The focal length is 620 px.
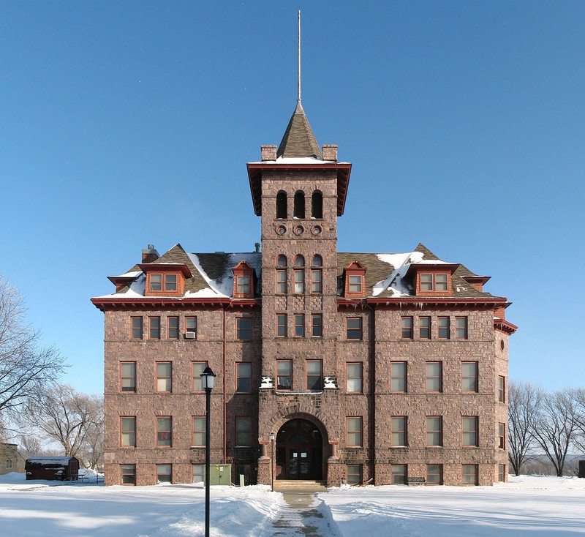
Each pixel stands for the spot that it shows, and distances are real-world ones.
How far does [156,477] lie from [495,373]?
71.8 ft

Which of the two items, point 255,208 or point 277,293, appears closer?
point 277,293

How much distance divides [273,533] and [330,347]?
19.1m

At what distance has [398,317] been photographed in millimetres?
38750

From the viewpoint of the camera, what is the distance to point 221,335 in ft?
126

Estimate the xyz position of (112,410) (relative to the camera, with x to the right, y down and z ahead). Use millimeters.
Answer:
(-10930, 8659, 37594)

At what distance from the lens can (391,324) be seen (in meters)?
38.7

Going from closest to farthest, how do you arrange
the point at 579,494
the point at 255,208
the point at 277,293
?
the point at 579,494, the point at 277,293, the point at 255,208

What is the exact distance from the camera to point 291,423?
3828 cm

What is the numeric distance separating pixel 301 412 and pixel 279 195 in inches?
544

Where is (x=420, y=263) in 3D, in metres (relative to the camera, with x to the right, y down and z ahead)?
(8.03, -0.30, 38.84)

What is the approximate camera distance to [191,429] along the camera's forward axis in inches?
1481

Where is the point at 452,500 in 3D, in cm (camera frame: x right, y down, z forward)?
(706, 1022, 2727)

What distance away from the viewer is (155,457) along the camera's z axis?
37281 mm

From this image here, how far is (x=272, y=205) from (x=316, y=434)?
14.6m

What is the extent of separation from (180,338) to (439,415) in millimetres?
16712

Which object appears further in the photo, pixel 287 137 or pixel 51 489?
pixel 287 137

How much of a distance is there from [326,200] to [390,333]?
30.3ft

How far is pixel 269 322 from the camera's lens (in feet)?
125

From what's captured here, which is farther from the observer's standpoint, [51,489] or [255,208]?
[255,208]

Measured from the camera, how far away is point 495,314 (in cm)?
4334

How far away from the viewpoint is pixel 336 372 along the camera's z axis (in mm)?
37688

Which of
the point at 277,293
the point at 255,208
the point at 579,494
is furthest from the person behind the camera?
the point at 255,208
